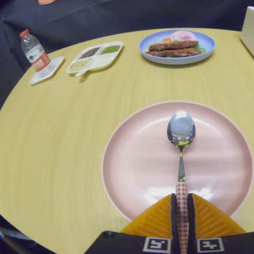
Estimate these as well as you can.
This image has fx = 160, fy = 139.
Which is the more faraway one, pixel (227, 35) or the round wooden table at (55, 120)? Pixel (227, 35) is further.
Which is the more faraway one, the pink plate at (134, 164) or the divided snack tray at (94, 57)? The divided snack tray is further.
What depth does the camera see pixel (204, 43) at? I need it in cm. Maybe 35.4 centimeters.
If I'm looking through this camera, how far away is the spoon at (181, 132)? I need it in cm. The camera is 18.4 centimeters from the spoon at (181, 132).
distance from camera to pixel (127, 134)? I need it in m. Looks like 0.241 meters.
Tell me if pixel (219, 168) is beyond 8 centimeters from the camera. Yes
